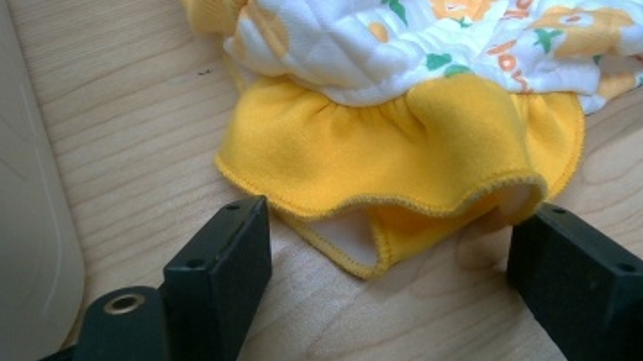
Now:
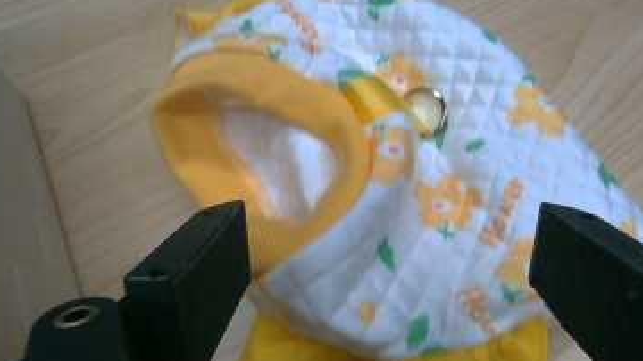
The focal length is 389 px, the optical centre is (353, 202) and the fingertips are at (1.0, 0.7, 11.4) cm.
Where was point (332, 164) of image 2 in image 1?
out of view
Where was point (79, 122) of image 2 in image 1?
out of view
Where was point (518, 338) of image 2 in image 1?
[551, 109]
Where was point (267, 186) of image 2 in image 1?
out of view
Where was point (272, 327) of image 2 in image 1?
[262, 88]
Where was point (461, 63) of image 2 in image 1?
out of view
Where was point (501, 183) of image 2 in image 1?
out of view
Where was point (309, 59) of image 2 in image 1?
out of view
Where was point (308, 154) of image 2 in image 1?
out of view
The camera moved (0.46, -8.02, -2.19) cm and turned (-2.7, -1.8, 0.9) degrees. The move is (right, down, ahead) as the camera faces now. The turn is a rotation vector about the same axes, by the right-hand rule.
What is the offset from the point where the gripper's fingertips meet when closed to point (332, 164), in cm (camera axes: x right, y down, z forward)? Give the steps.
In image 1: out of view, so can't triangulate
Depth ≈ 14.3 cm
Right of the camera = (x - centre x) × depth / focal length = (332 - 353) × 14.3 / 389 = -0.8 cm
Down from the camera = (y - centre y) × depth / focal length = (164 - 202) × 14.3 / 389 = -1.4 cm
Offset = (right, down, depth) - fingertips = (-0.8, -1.4, 14.3) - (1.0, 0.7, 11.4) = (-1.8, -2.1, 2.9) cm
Between the fingers? no
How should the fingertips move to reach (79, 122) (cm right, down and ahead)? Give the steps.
In image 1: out of view, so can't triangulate
Depth ≈ 20.2 cm
Right of the camera ≈ -14.4 cm
Down from the camera ≈ -4.2 cm
Offset = (right, down, depth) - fingertips = (-14.4, -4.2, 20.2) - (1.0, 0.7, 11.4) = (-15.4, -4.9, 8.8) cm
Between the fingers? no
